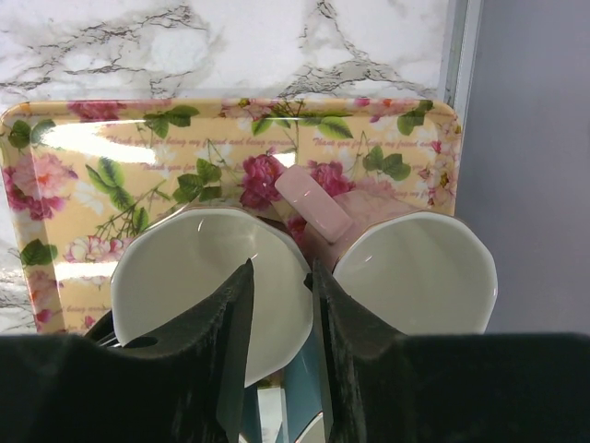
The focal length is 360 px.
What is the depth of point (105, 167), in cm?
23.7
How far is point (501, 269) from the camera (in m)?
0.27
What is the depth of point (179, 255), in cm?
18.0
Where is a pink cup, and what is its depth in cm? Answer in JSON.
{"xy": [425, 293], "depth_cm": 19.9}
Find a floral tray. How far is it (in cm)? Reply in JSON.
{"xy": [93, 170], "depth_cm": 23.7}
